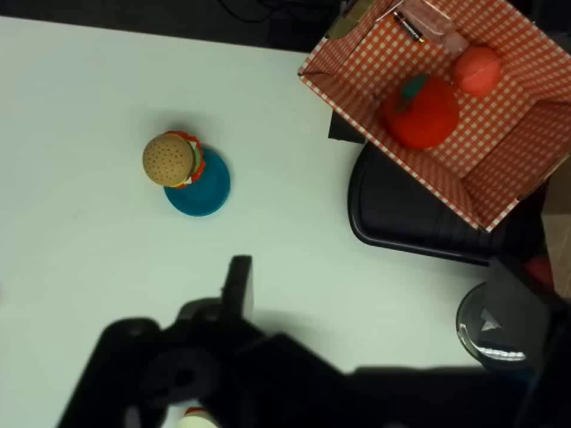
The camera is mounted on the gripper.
Less than 200 cm from the camera: is that where point column 34, row 351 is? Yes
At what distance from the camera does point column 377, row 68 appear (centimetres)? 54.3
Kindly provide the distance between point column 477, row 407 and point column 126, row 55. Measure in centimetres. 64.7
Find how much deeper point column 403, row 217 is than point column 477, row 407 in this image. Measure in centimetres. 52.0
In this image, is point column 325, row 390 over 10 cm away from the camera? No
Given point column 126, row 55 and point column 544, row 104, return the one closer to the camera. point column 544, row 104
